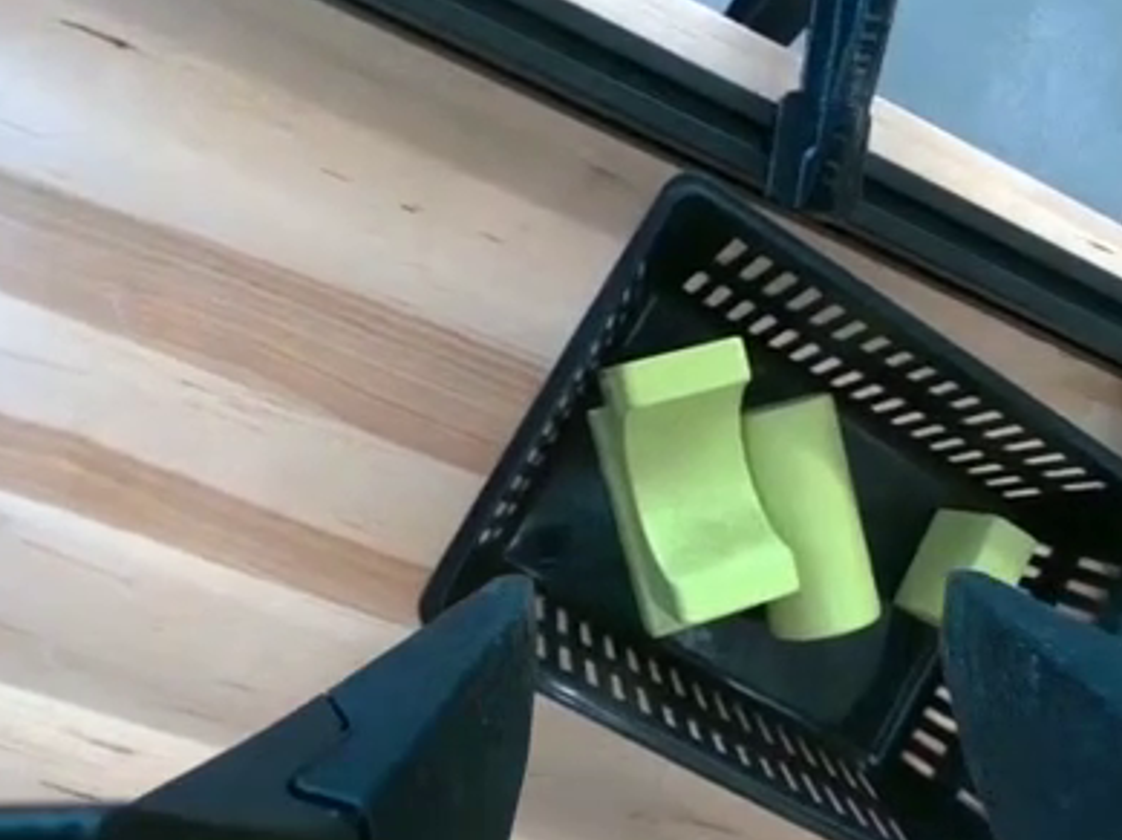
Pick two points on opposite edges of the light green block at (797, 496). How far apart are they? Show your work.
Actual span: about 6.0 cm
Edges: (776, 405), (830, 635)
Span in pixels = sqrt((830 - 776)^2 + (635 - 405)^2) = 236 px
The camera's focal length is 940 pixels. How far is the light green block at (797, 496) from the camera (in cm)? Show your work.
Depth = focal length * actual span / span in pixels = 940 * 6.0 / 236 = 23.9 cm
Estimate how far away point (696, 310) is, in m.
0.252
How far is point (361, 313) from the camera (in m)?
0.241
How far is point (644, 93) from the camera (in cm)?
23.8
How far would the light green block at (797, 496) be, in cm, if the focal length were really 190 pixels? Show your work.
Depth = focal length * actual span / span in pixels = 190 * 6.0 / 236 = 4.8 cm
